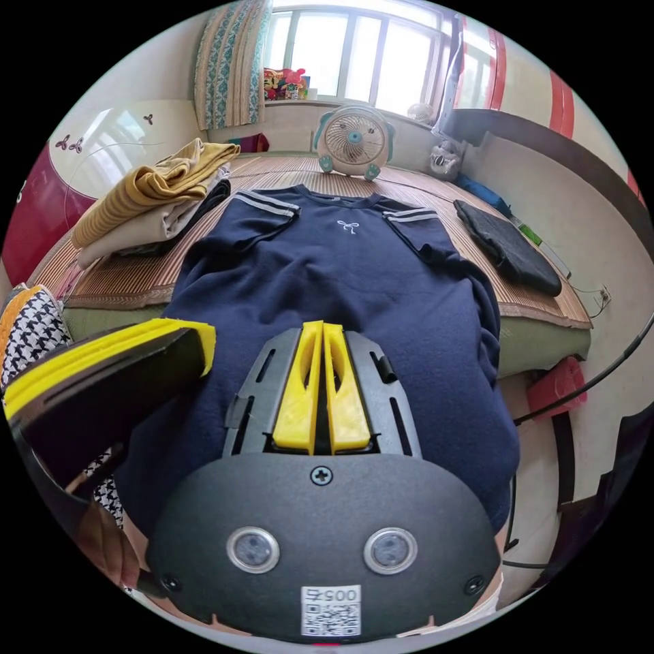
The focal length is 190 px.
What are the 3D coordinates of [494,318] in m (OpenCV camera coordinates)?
(0.268, -0.021, 0.239)

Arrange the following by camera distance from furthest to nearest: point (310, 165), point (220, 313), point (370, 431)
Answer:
point (310, 165) → point (220, 313) → point (370, 431)

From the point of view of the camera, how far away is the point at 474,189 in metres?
1.033

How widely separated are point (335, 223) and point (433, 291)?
0.229 meters

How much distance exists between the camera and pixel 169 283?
0.225 meters

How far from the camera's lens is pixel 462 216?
43.7 centimetres

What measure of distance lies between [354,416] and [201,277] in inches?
9.84

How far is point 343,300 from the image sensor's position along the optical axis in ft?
0.750

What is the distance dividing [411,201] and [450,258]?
39.1 cm

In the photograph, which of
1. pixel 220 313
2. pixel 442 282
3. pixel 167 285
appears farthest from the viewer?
pixel 442 282

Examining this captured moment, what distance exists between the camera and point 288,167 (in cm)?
69.5

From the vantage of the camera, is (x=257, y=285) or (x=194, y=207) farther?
(x=194, y=207)

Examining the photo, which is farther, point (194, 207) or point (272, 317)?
point (194, 207)

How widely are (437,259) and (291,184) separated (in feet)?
1.597

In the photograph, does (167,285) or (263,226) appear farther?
(263,226)

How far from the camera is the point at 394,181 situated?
70.1 centimetres

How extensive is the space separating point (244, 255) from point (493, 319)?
40.3 cm

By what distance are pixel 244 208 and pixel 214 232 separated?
0.132 m

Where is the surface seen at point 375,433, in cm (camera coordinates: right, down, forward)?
(1.7, 3.7, 6.1)

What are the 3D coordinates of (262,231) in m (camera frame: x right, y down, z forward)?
(-0.116, -0.173, 0.294)

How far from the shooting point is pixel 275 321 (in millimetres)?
195

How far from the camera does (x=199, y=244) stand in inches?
9.10

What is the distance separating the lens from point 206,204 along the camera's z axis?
34.0 centimetres
